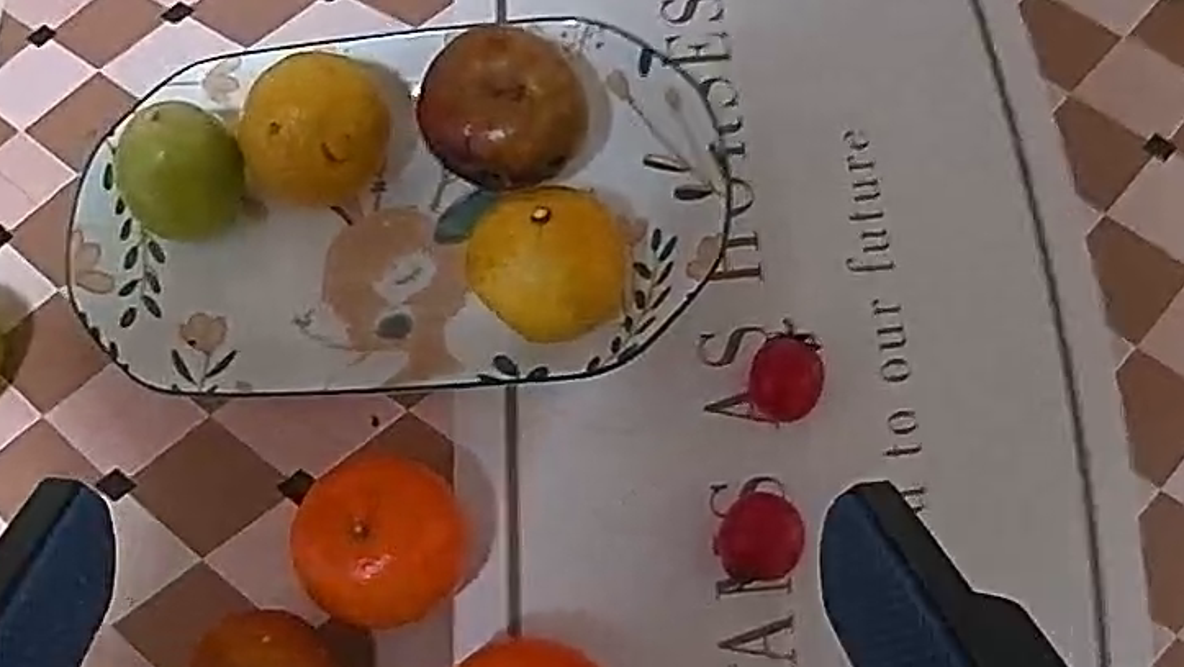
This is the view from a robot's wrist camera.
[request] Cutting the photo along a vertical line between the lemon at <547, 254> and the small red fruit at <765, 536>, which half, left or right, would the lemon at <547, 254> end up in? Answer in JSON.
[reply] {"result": "left"}
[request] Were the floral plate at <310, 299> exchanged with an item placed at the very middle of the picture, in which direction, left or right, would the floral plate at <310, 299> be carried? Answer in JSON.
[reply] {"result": "right"}
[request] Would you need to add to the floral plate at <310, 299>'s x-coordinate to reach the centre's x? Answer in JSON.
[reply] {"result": "yes"}
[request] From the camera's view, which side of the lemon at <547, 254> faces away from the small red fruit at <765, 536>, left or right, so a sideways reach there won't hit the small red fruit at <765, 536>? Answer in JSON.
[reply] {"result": "left"}
